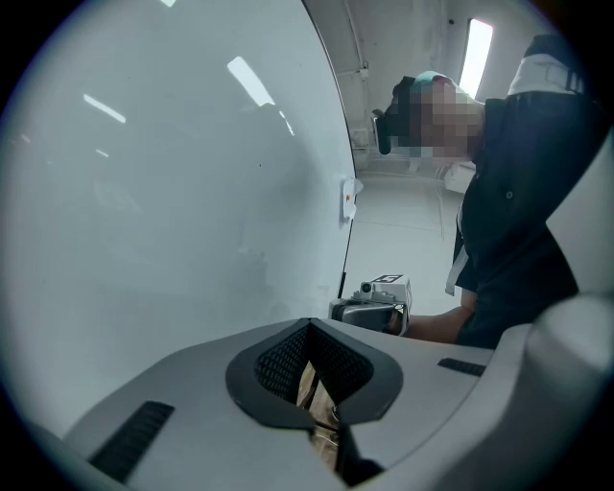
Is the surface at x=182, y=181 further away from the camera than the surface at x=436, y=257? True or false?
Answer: False.
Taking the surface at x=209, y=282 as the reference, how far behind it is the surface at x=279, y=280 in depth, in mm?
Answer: 102mm.
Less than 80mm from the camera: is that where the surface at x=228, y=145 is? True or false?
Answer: False.
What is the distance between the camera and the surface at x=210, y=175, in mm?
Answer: 95mm.
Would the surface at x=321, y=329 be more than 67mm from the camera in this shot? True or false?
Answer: True.
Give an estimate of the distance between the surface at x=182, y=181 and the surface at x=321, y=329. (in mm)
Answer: 136mm.
